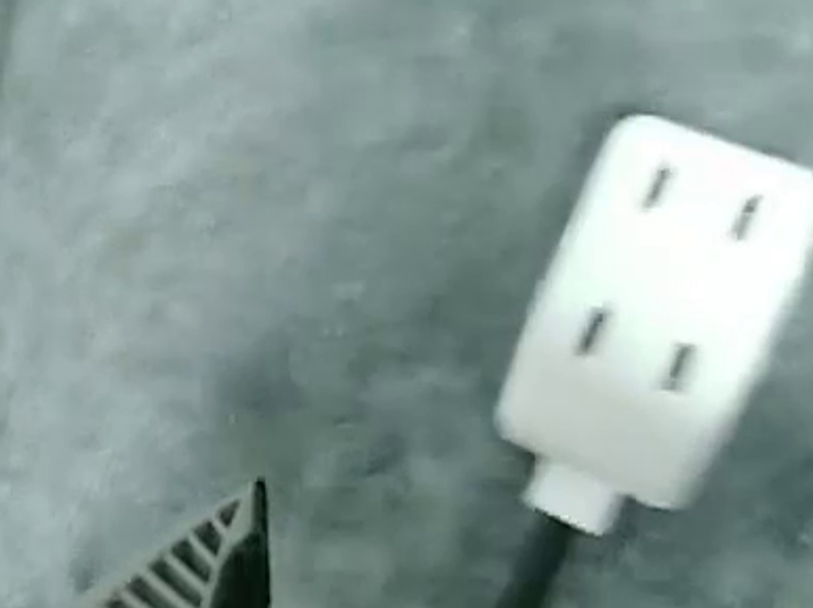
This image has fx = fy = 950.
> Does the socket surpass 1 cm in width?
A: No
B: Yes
B: Yes
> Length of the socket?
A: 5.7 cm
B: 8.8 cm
A: 5.7 cm
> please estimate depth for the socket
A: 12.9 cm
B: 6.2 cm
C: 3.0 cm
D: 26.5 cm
A: 12.9 cm
